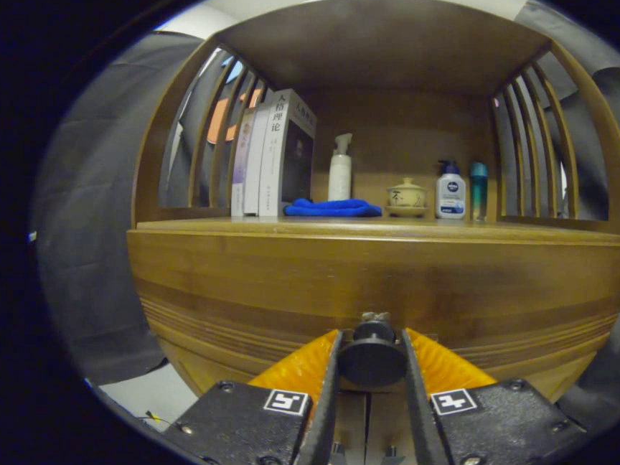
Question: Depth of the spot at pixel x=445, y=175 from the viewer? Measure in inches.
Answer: ~15.2in

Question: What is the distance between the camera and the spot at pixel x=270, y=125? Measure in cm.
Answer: ~35.5cm

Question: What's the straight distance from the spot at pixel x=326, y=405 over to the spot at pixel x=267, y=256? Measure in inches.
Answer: ~4.2in

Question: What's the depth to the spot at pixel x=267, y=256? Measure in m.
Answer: ~0.148m

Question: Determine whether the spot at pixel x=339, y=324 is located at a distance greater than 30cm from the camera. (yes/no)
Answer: No

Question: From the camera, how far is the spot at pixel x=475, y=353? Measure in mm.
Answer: ~109mm

